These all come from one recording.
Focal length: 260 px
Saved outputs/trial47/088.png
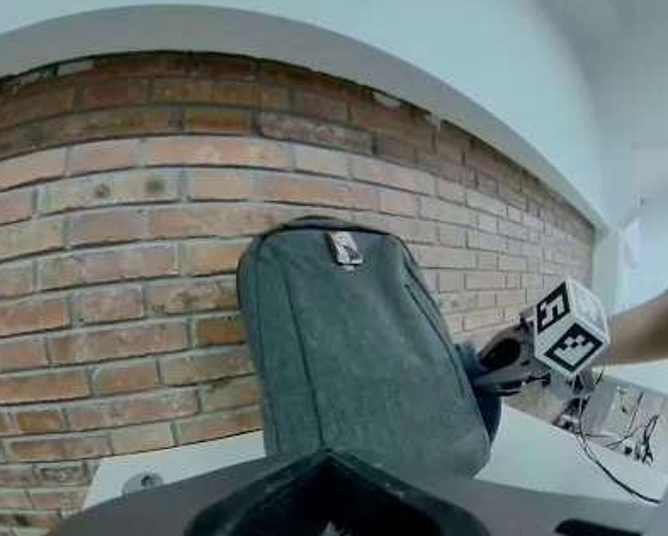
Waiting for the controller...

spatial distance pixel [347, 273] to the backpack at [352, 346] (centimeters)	13.0
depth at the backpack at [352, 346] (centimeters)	26.0
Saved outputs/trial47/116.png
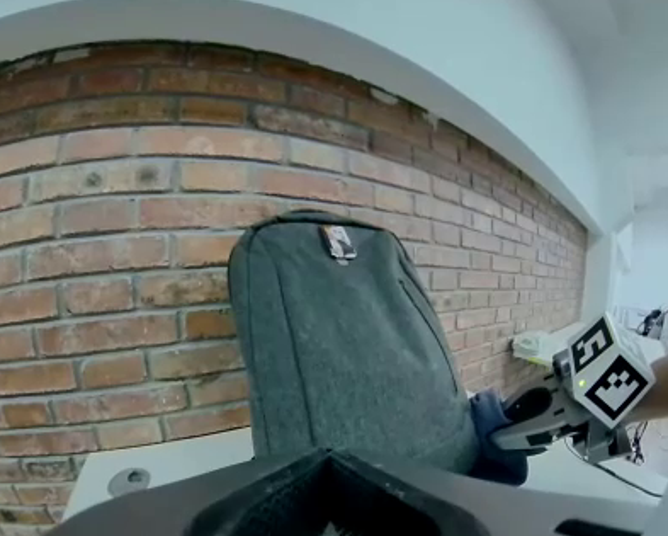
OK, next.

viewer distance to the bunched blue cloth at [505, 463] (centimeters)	22.1
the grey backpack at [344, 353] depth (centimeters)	24.3
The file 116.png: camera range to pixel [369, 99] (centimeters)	53.7
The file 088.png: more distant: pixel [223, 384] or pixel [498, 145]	pixel [498, 145]
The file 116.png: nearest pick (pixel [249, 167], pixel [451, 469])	pixel [451, 469]
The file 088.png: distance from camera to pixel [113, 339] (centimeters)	30.7
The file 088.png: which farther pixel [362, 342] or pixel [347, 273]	pixel [347, 273]
